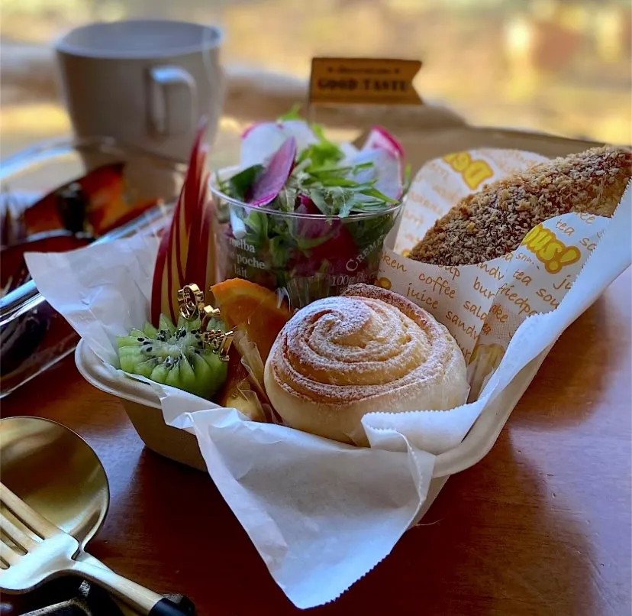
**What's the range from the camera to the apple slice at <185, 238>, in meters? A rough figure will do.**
Somewhere near 0.46 meters.

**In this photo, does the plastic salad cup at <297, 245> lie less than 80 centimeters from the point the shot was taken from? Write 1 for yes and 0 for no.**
1

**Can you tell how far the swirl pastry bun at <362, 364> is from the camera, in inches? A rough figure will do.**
Somewhere near 15 inches.

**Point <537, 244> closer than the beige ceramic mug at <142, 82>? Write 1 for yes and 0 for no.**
1

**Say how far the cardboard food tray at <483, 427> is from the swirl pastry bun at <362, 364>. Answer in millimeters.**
They're about 48 millimeters apart.

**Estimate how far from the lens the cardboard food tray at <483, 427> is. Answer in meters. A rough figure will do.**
Estimated at 0.37 meters.

